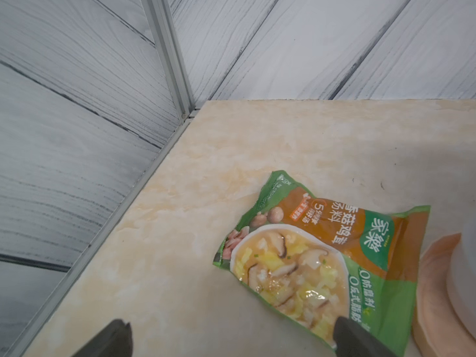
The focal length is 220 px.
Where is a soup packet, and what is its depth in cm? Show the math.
Pixel: (323, 256)
Edges: (304, 326), (334, 201)
Apparent size = sqrt((334 - 304)**2 + (326 - 201)**2) = 129 px
Physical size ~ 11.0 cm
Depth = focal length * physical size / apparent size = 220 * 11.0 / 129 = 18.8 cm
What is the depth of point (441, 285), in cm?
16.0
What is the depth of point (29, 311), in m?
0.228
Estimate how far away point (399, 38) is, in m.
0.292
